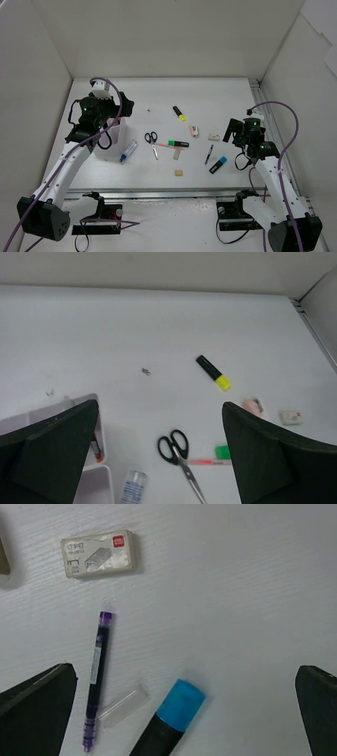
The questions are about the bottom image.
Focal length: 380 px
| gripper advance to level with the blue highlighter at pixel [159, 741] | 35 millimetres |
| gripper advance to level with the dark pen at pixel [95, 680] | 76 millimetres |
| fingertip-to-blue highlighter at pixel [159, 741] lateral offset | left: 18 millimetres |
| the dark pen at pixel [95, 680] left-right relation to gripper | left |
